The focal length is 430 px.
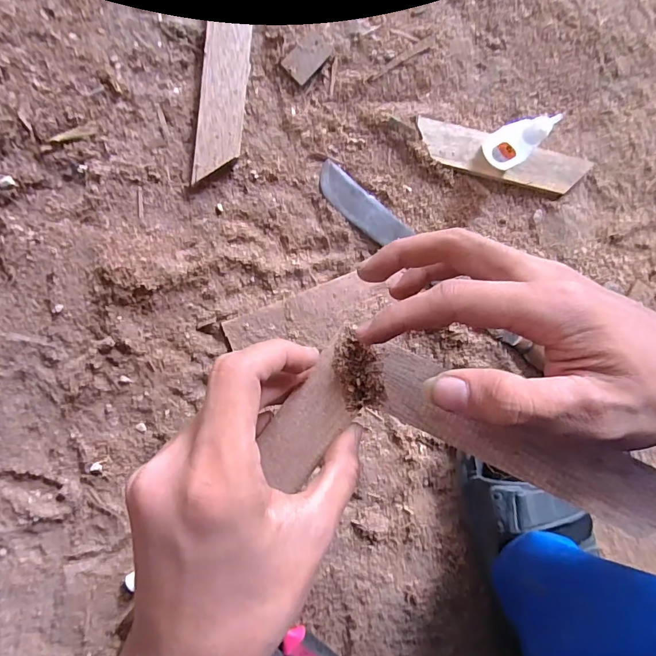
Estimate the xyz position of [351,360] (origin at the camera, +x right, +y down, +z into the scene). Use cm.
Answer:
(1.3, 1.7, 22.8)

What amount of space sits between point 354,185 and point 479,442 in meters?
0.252

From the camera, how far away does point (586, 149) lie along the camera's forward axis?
16.95 inches

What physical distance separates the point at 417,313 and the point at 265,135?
253mm

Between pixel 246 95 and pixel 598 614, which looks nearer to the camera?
pixel 598 614

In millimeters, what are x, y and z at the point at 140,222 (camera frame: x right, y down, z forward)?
(-152, -86, 350)

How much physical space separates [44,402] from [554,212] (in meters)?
0.497

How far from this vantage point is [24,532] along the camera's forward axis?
1.234 ft

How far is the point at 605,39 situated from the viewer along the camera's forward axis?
0.418 meters

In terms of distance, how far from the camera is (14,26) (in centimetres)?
32.1

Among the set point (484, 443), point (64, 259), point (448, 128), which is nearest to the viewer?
point (484, 443)

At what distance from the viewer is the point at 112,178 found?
1.124 feet

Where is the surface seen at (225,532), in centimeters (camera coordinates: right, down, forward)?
(-3.5, 7.0, 14.7)

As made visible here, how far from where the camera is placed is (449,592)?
422mm

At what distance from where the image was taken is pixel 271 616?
0.531 feet

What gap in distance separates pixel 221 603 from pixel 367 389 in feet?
0.376

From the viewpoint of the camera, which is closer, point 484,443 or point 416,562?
point 484,443

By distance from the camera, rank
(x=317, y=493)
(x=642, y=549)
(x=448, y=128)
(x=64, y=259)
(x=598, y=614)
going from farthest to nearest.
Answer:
(x=642, y=549) → (x=448, y=128) → (x=64, y=259) → (x=598, y=614) → (x=317, y=493)

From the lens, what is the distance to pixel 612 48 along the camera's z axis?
0.421 meters

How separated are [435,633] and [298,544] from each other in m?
0.359

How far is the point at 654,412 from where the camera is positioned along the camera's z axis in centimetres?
17.0

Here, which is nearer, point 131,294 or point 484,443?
point 484,443

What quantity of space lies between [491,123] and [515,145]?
64 mm
